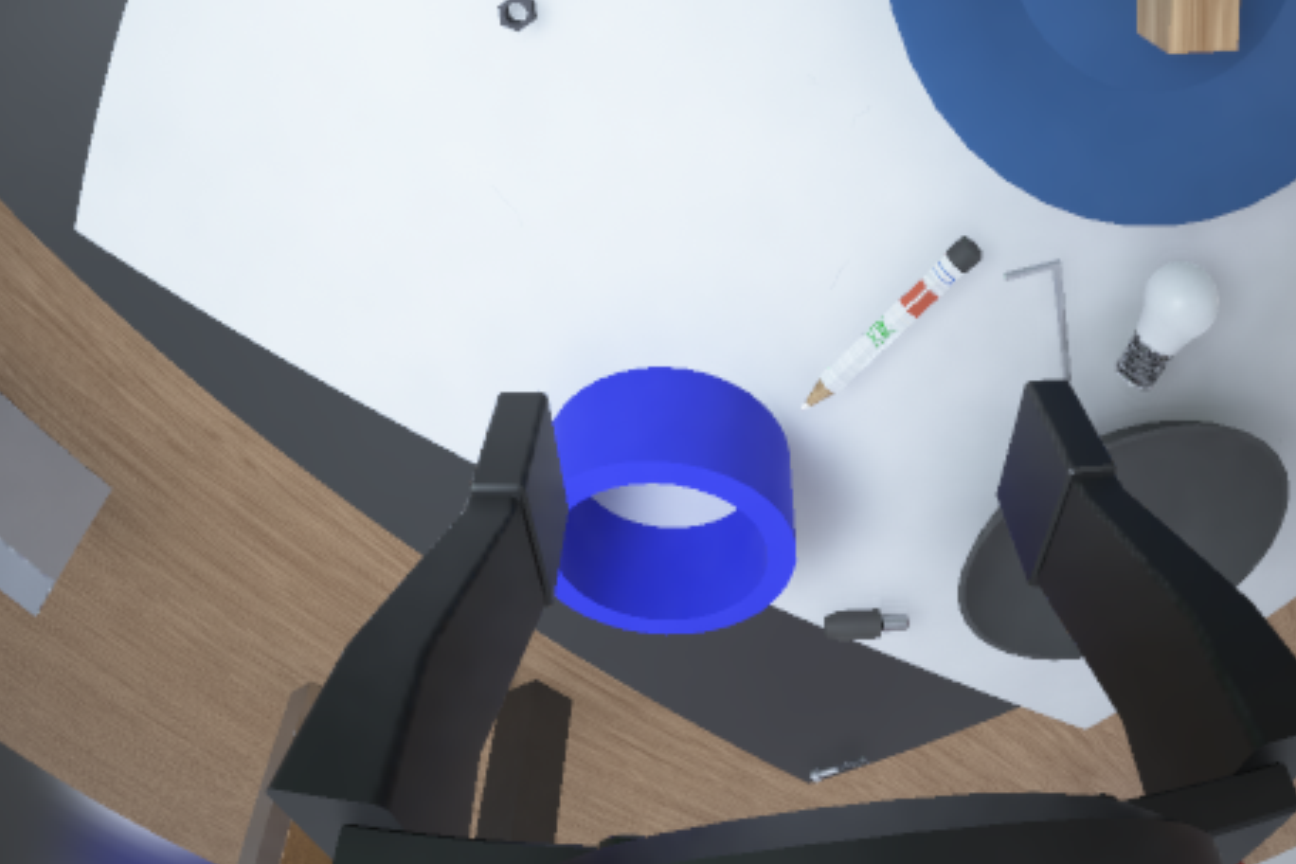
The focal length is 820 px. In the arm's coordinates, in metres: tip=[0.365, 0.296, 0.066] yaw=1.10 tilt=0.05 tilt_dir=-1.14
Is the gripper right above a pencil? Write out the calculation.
Pencil: pixel (896, 319)
Spot straight below the gripper: (761, 102)
Offset right in the image ≈ 0.046 m
Offset up in the image ≈ -0.070 m
Image right, in the arm's axes = (cos(yaw), sin(yaw)) = (cos(1.10), sin(1.10)) = (0.454, 0.891)
Image up, in the arm's axes = (-sin(yaw), cos(yaw)) = (-0.891, 0.454)
Move = offset right × image right + offset up × image up = 0.046 × (0.454, 0.891) + (-0.070) × (-0.891, 0.454) = (0.083, 0.009) m
New position = tip + move = (0.365, 0.296) + (0.083, 0.009) = (0.448, 0.305) m
Distance to move = √(0.083² + 0.009²) = 0.083 m
Lined up (within 0.02 m)? 0.083 ≥ 0.02, so no
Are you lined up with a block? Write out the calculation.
Block: pixel (1189, 4)
Spot straight below the gripper: (761, 102)
Offset right in the image ≈ 0.114 m
Offset up in the image ≈ 0.046 m
Image right, in the arm's axes = (cos(yaw), sin(yaw)) = (cos(1.10), sin(1.10)) = (0.454, 0.891)
Image up, in the arm's axes = (-sin(yaw), cos(yaw)) = (-0.891, 0.454)
Move = offset right × image right + offset up × image up = 0.114 × (0.454, 0.891) + 0.046 × (-0.891, 0.454) = (0.011, 0.122) m
New position = tip + move = (0.365, 0.296) + (0.011, 0.122) = (0.376, 0.418) m
Distance to move = √(0.011² + 0.122²) = 0.122 m
Lined up (within 0.02 m)? 0.122 ≥ 0.02, so no
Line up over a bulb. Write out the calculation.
Bulb: pixel (1169, 322)
Spot straight below the gripper: (761, 102)
Offset right in the image ≈ 0.138 m
Offset up in the image ≈ -0.060 m
Image right, in the arm's axes = (cos(yaw), sin(yaw)) = (cos(1.10), sin(1.10)) = (0.454, 0.891)
Image up, in the arm's axes = (-sin(yaw), cos(yaw)) = (-0.891, 0.454)
Move = offset right × image right + offset up × image up = 0.138 × (0.454, 0.891) + (-0.060) × (-0.891, 0.454) = (0.116, 0.096) m
New position = tip + move = (0.365, 0.296) + (0.116, 0.096) = (0.481, 0.392) m
Distance to move = √(0.116² + 0.096²) = 0.151 m
Already lined up (within 0.02 m)? 0.151 ≥ 0.02, so no
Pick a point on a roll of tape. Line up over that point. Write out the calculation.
Roll of tape: pixel (675, 447)
Spot straight below the gripper: (761, 102)
Offset right in the image ≈ -0.027 m
Offset up in the image ≈ -0.097 m
Image right, in the arm's axes = (cos(yaw), sin(yaw)) = (cos(1.10), sin(1.10)) = (0.454, 0.891)
Image up, in the arm's axes = (-sin(yaw), cos(yaw)) = (-0.891, 0.454)
Move = offset right × image right + offset up × image up = -0.027 × (0.454, 0.891) + (-0.097) × (-0.891, 0.454) = (0.074, -0.068) m
New position = tip + move = (0.365, 0.296) + (0.074, -0.068) = (0.439, 0.228) m
Distance to move = √(0.074² + (-0.068)²) = 0.100 m
Already lined up (within 0.02 m)? 0.100 ≥ 0.02, so no
